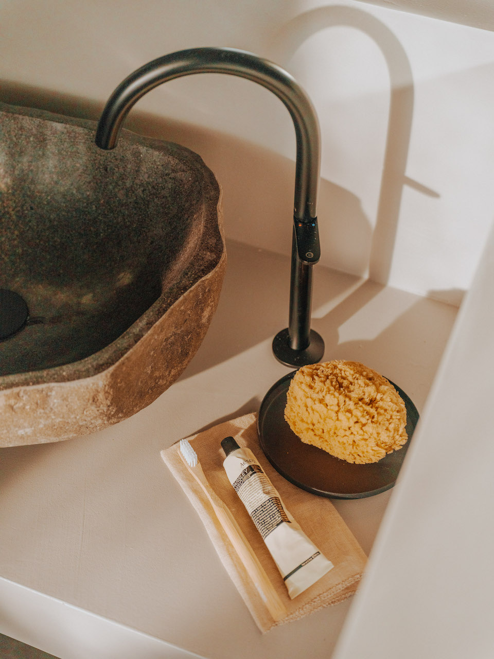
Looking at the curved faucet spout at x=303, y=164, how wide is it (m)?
0.168 m
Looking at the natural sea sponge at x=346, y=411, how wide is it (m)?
0.104 m
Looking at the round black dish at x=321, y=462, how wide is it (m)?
0.127 m
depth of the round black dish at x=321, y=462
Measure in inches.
26.2 in
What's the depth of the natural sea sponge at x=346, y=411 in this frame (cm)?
61.6 cm
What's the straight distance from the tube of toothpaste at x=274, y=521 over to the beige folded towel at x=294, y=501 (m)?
0.043 m
